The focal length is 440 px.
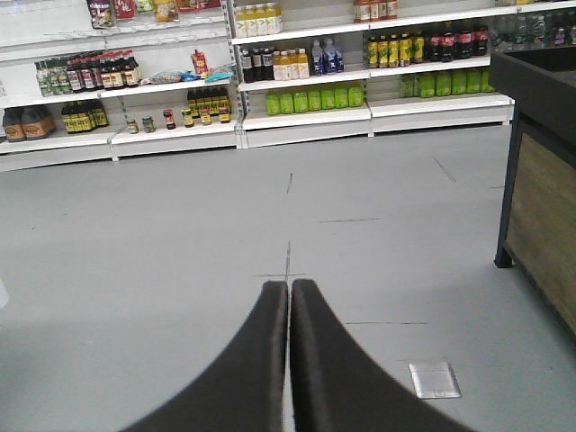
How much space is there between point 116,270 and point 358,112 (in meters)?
1.976

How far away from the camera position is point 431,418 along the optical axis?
0.061 meters

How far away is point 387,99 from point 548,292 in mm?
2313

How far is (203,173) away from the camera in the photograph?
2.826 m

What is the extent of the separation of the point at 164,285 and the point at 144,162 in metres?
1.579

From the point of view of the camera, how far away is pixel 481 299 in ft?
4.912

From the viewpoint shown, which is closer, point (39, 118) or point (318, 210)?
point (318, 210)

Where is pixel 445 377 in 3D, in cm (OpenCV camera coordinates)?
(44.0, 48.3, 123.5)

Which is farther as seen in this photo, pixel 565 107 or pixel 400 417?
pixel 565 107

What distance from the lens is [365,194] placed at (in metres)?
2.301

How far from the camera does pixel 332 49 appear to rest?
118.70 inches

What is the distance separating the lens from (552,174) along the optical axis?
122.3cm

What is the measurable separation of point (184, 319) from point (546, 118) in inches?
49.62

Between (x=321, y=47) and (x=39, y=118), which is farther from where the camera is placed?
(x=39, y=118)

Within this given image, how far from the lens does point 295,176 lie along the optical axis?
8.553 feet

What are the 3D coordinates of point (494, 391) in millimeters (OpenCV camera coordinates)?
(550, 497, 1180)

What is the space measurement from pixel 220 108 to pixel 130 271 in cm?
171.9

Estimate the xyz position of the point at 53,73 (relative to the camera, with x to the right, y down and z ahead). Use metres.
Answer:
(-1.626, -0.908, 3.162)

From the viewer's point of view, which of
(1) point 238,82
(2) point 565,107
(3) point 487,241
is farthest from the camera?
(1) point 238,82

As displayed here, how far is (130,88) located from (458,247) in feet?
7.888

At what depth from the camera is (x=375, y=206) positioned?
2168 millimetres

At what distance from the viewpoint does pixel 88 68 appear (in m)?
3.147

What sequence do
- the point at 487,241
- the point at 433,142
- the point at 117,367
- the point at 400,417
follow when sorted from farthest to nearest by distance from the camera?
the point at 433,142 > the point at 487,241 > the point at 117,367 > the point at 400,417
